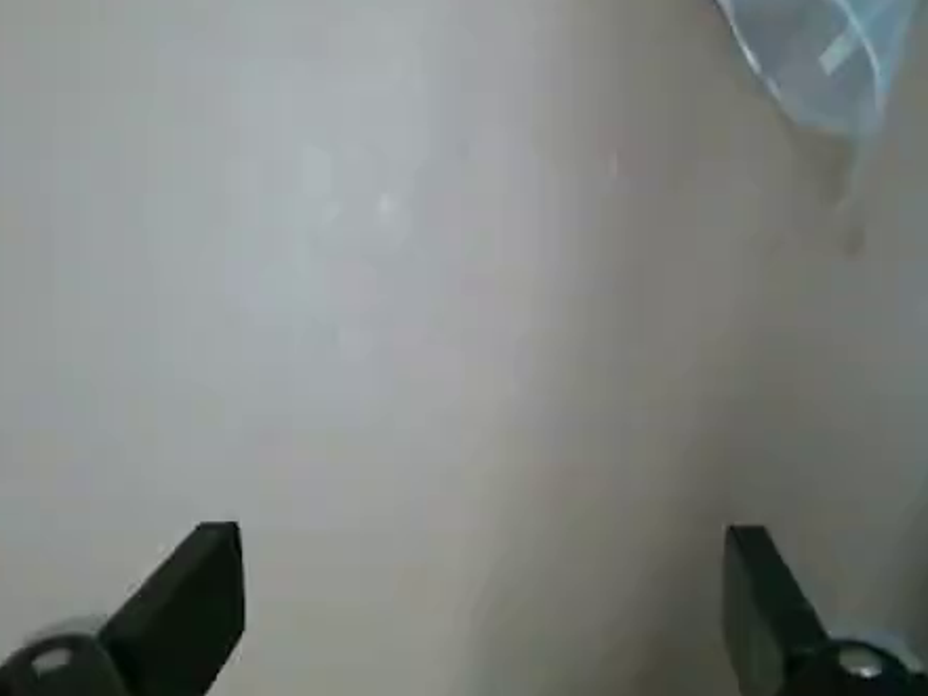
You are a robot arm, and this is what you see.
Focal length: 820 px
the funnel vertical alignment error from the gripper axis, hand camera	Up 14.0 cm
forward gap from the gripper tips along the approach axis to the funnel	23.8 cm
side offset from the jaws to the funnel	Right 13.6 cm
